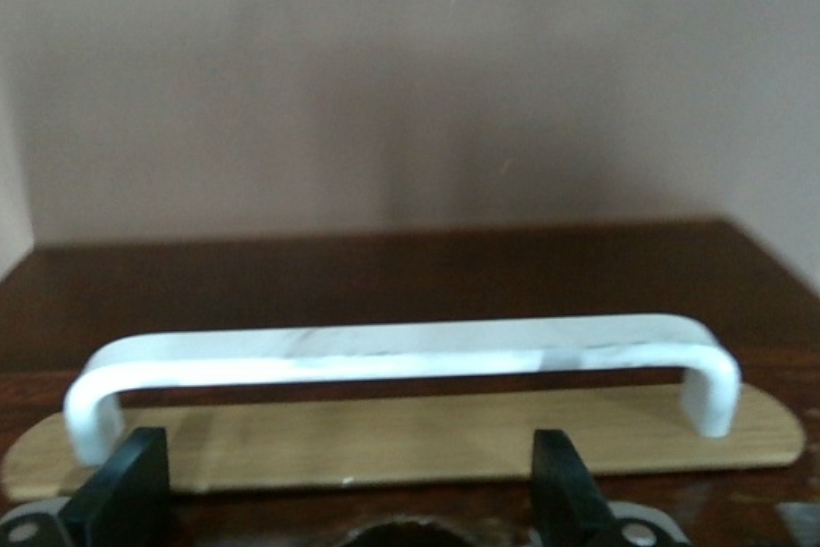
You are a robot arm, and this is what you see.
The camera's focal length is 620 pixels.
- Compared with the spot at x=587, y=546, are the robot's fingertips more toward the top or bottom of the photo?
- Top.
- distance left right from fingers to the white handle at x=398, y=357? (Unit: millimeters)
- 13 mm right.
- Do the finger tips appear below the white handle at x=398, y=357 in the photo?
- Yes.
